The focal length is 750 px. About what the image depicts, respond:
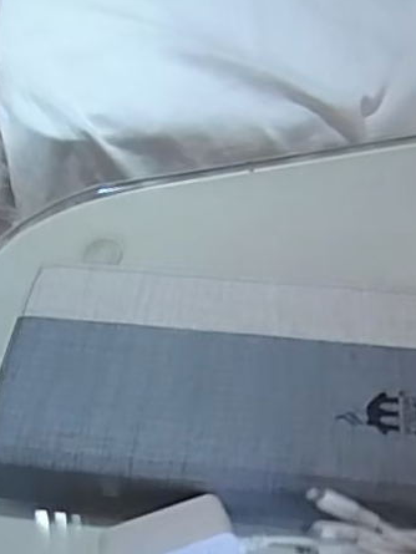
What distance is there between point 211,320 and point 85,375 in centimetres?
7.0

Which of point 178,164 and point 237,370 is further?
point 178,164

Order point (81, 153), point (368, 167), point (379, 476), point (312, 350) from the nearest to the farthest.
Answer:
1. point (379, 476)
2. point (312, 350)
3. point (368, 167)
4. point (81, 153)

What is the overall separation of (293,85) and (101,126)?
15.7 centimetres

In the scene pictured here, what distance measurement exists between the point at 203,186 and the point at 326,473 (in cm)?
22.0

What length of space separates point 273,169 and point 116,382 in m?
0.199

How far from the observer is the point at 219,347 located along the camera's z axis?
1.266 feet

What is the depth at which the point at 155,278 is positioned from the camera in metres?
0.412

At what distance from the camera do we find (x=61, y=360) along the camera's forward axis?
0.383 metres

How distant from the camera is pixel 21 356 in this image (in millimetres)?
383

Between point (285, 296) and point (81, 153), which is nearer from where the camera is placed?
point (285, 296)

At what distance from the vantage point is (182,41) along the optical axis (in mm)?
607

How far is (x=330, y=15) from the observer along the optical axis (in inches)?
24.75

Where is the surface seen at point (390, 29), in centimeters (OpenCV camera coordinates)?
(15.7, -21.3, 63.1)

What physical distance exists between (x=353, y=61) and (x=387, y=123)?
58 mm

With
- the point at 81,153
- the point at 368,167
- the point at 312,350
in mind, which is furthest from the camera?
the point at 81,153

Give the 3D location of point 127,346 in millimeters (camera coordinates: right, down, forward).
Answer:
(-41, 36, 388)

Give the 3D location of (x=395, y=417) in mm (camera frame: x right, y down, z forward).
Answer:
(89, 67, 360)

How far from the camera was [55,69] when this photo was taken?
607 millimetres

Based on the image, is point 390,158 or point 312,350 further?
point 390,158

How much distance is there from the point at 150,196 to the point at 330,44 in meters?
0.225

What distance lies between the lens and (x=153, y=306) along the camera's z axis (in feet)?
1.315

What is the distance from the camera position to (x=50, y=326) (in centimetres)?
39.4
